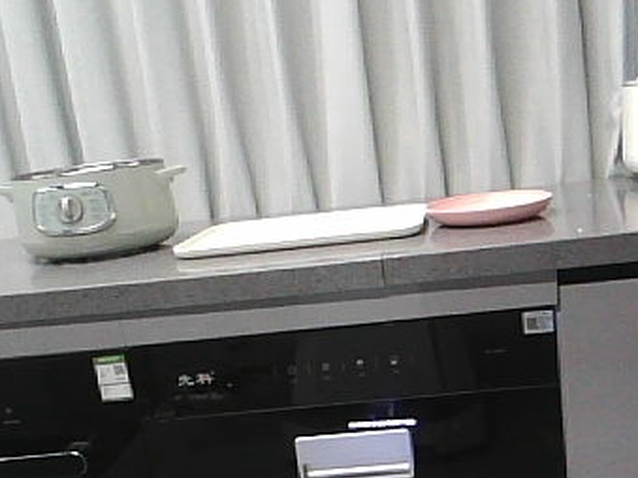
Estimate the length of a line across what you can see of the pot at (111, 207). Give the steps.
True size ~ 23.7 cm
Opposite edges: (17, 218), (174, 201)
Size in pixels = sqrt((174 - 17)**2 + (218 - 201)**2) = 158 px
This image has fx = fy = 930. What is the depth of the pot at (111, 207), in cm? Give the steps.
Distance = focal length * true size / size in pixels = 930 * 23.7 / 158 = 139.5 cm
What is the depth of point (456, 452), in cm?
131.4
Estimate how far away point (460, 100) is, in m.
1.792
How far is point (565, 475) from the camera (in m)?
1.316
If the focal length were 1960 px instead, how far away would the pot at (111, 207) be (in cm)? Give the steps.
Distance = focal length * true size / size in pixels = 1960 * 23.7 / 158 = 294.0 cm
